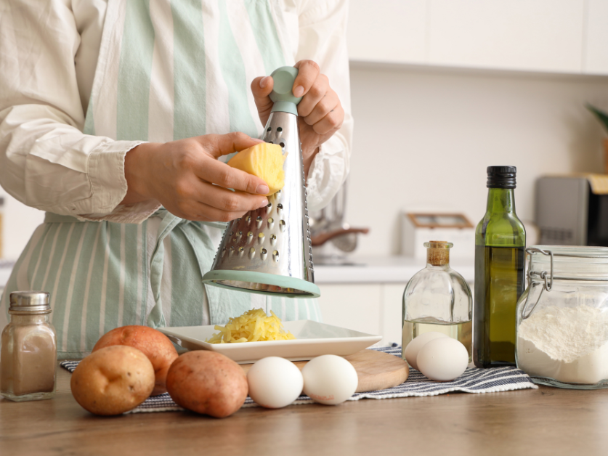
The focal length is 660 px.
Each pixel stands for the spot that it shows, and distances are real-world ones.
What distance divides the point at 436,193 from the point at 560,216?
47cm

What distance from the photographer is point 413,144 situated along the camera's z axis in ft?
8.41

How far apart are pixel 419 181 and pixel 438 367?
1.94 meters

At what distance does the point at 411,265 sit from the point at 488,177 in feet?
4.53

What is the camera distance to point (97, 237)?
3.07 feet

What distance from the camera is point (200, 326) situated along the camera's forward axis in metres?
0.85

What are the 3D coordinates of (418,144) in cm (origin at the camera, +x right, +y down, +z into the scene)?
(45, -33, 257)

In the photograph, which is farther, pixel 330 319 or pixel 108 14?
pixel 330 319

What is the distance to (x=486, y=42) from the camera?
2259 mm

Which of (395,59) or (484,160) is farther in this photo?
(484,160)

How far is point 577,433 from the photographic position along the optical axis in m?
0.55

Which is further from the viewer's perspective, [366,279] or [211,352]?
[366,279]

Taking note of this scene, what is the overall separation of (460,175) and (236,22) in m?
1.75

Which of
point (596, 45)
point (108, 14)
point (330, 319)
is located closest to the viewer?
point (108, 14)

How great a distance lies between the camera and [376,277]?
6.57 feet

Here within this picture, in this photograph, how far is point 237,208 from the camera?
67 cm

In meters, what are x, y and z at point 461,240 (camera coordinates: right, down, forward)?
(0.57, 0.05, 2.38)

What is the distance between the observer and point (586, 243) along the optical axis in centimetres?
235

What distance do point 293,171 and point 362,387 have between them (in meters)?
0.25

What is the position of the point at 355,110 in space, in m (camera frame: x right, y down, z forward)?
(0.19, -0.44, 2.50)

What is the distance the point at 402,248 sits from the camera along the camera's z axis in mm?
2553

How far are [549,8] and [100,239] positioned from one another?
193 cm

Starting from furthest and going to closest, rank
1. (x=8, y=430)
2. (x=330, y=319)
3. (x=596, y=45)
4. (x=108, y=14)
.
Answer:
(x=596, y=45) > (x=330, y=319) > (x=108, y=14) > (x=8, y=430)
